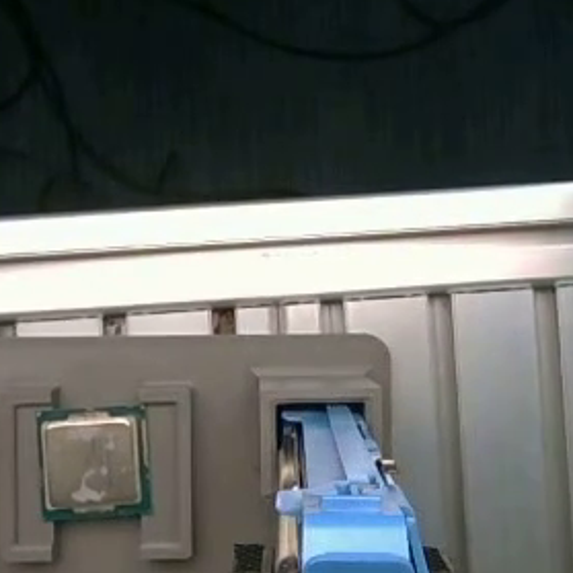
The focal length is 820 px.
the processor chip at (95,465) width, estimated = 35 mm
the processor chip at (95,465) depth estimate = 276 mm
